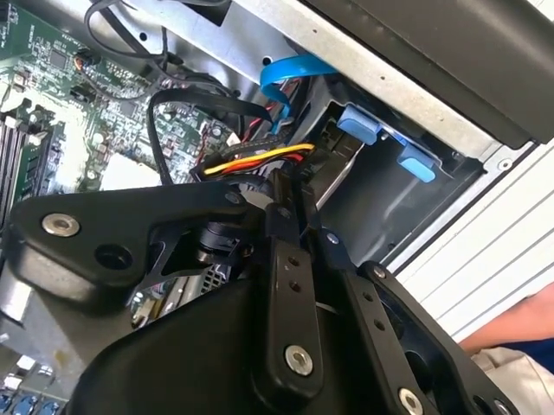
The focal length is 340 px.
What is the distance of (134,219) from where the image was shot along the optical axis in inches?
3.22

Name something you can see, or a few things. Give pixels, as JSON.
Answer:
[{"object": "wire connector", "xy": [260, 165]}]

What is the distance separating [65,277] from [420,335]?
0.296 feet

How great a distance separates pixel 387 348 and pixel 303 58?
0.104 metres

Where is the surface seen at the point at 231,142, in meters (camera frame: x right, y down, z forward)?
(-0.037, -0.054, 0.291)

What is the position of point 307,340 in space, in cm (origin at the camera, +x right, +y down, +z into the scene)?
(0.7, 2.8, 7.1)

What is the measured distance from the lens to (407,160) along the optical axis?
0.463 ft

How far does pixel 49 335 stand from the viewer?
64 millimetres

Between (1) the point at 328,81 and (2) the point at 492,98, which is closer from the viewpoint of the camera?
(2) the point at 492,98

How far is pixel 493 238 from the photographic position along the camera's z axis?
13.76 inches

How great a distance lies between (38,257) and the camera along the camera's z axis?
0.063 m

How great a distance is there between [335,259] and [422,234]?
0.066 meters

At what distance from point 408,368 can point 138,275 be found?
0.201 feet

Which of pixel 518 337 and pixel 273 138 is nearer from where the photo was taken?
pixel 273 138

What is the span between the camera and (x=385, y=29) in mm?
109

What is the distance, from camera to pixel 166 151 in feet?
0.987

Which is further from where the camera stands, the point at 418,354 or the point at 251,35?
the point at 251,35

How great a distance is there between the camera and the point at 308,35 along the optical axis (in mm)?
111
